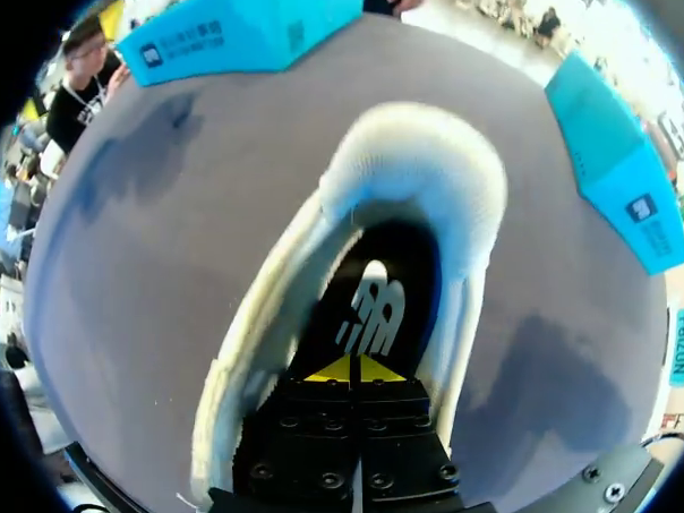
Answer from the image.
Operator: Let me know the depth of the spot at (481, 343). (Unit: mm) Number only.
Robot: 143
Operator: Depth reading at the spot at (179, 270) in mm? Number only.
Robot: 156
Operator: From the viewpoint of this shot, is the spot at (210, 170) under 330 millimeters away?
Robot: yes
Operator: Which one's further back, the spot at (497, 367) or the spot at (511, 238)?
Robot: spot at (511, 238)
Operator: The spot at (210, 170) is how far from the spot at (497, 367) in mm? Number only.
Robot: 289
